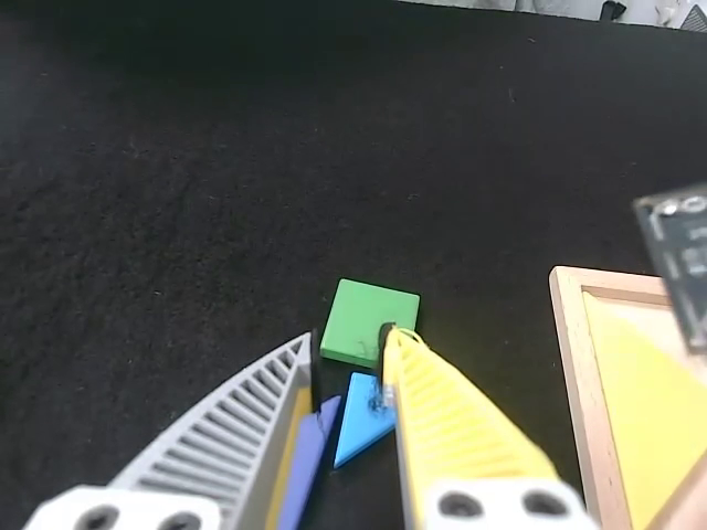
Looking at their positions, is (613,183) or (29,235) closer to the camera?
(29,235)

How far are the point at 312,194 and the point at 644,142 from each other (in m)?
0.196

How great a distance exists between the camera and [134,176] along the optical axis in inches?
9.93

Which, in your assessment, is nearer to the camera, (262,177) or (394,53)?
(262,177)

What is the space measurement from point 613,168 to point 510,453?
0.240 metres

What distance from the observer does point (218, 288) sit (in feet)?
0.711

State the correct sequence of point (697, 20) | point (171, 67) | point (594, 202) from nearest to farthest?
point (594, 202) < point (171, 67) < point (697, 20)

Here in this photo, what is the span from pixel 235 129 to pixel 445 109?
4.86 inches

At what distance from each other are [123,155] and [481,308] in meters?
0.194

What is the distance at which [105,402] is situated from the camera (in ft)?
0.608

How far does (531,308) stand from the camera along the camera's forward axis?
0.722 feet

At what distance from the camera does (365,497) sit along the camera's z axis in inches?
6.75

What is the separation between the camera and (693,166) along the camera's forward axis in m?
0.279

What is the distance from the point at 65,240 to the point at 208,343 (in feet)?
0.282

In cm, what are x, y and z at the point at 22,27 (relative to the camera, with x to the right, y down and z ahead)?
(-20.7, -15.1, 32.5)

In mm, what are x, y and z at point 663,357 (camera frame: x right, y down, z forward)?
(132, 40, 207)

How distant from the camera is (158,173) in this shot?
25.4 cm

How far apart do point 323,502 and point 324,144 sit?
0.590ft

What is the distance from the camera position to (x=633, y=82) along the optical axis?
0.325 metres

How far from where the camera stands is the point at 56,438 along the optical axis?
17.7 centimetres

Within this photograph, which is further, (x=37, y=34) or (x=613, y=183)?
(x=37, y=34)

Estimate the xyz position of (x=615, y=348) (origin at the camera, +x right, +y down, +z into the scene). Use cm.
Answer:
(11.3, 3.7, 20.8)

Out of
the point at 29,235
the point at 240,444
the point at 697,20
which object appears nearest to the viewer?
the point at 240,444
